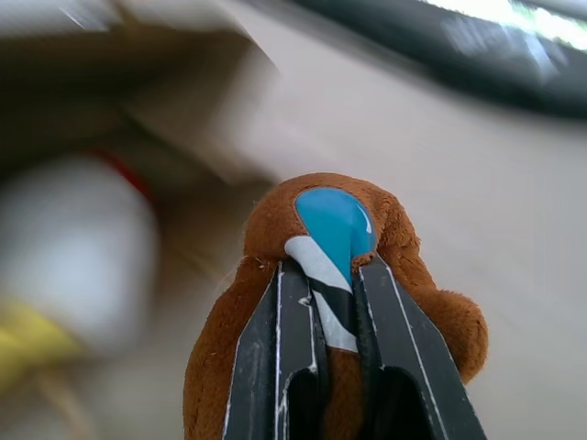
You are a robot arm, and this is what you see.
**Is the brown plush toy seen at (276, 220) more remote from the camera than the spot at pixel (281, 288)? (Y/N)**
Y

**What's the z-distance of the spot at pixel (243, 272) from the camera (mm)?**
100

**Would the spot at pixel (382, 267) be farther from the viewpoint than the spot at pixel (381, 393)? (Y/N)**
Y

**In this picture, how far from the camera is the spot at pixel (324, 280) (mm)?**
73

**Give me the depth of the spot at pixel (338, 223). (Unit: mm)**
91

**What's the depth of the spot at pixel (358, 419) in this frame (mm)?**
62

